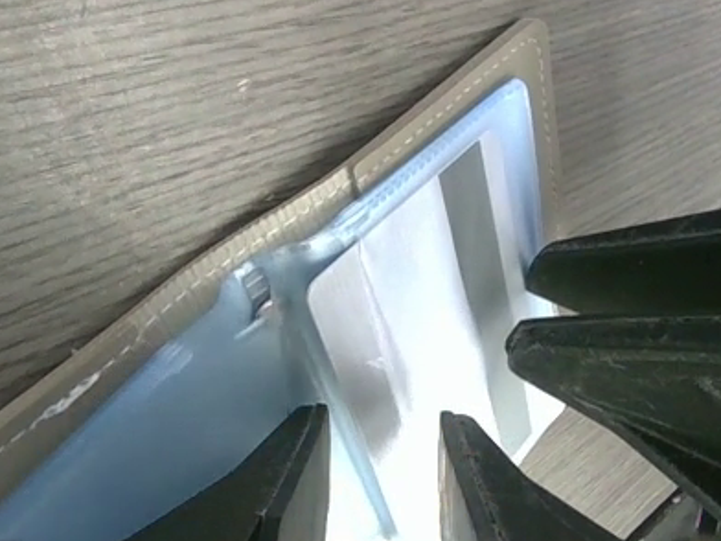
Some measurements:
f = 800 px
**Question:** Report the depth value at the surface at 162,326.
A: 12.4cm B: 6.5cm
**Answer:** A

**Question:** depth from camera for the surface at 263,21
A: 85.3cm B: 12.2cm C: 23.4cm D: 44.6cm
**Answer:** B

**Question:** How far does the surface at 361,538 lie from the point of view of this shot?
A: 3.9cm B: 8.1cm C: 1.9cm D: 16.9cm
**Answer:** D

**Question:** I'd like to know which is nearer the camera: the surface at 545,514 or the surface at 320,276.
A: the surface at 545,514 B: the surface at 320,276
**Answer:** A

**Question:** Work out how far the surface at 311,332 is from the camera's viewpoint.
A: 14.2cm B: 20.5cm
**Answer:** A

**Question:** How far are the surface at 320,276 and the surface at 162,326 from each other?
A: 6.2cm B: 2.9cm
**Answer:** B

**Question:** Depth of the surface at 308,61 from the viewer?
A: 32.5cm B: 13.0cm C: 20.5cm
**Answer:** B

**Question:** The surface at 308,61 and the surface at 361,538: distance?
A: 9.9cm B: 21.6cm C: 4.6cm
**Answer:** A

